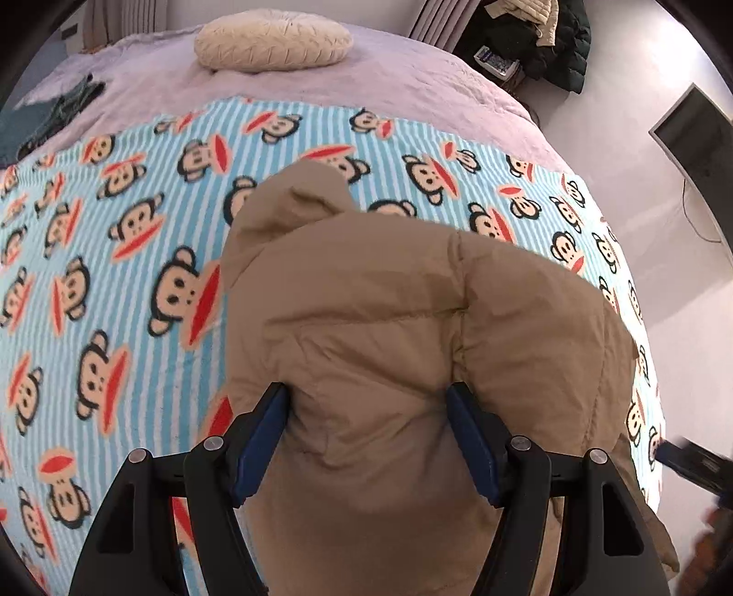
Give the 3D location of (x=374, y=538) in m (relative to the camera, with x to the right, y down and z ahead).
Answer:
(0.002, 0.101, 0.098)

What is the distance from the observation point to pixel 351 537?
9.9 centimetres

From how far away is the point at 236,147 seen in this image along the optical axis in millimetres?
273

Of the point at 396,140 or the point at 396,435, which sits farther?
the point at 396,140

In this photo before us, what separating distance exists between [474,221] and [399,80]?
1.434ft

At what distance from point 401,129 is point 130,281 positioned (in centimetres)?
41.1

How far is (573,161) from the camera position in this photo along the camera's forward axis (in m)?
1.069

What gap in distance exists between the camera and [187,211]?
0.228 metres

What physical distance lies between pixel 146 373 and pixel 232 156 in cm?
25.2

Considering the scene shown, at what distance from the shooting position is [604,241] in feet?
1.291

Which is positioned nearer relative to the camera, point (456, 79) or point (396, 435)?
point (396, 435)

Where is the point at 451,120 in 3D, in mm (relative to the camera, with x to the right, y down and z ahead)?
(160, -380, 447)

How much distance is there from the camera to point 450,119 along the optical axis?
17.60 inches

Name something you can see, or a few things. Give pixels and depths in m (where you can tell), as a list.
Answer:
- blue striped blanket (138,275): 0.198 m
- big tan puffy jacket (389,329): 0.126 m
- cream round pillow (273,43)
- pale purple bedcover (412,91): 0.463 m

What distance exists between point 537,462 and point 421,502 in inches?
2.38

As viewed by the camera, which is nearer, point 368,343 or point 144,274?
point 368,343

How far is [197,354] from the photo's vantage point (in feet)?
0.625

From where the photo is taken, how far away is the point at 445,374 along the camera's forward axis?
12.4 centimetres
